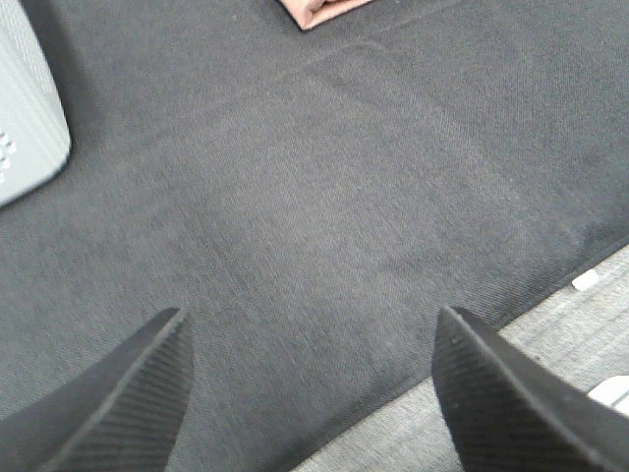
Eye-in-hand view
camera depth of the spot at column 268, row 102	45 cm.
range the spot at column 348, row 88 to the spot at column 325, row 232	16 cm.
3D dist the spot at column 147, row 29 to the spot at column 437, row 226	35 cm.
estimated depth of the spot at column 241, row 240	38 cm.
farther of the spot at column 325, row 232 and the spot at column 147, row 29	The spot at column 147, row 29.
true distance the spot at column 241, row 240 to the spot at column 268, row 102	15 cm.
